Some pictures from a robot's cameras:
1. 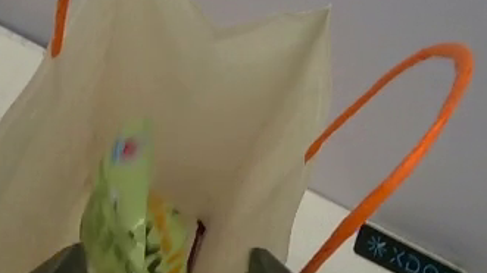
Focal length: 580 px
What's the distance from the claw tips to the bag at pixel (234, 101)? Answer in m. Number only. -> 0.171
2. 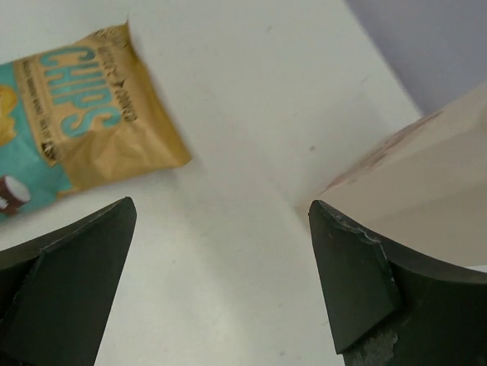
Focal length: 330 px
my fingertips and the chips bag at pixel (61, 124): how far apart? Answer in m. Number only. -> 0.226
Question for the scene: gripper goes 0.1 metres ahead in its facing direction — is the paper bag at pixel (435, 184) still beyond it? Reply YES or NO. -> NO
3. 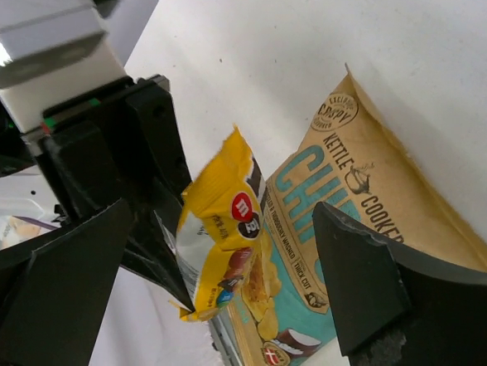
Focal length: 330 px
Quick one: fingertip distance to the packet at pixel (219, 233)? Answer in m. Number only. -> 0.013
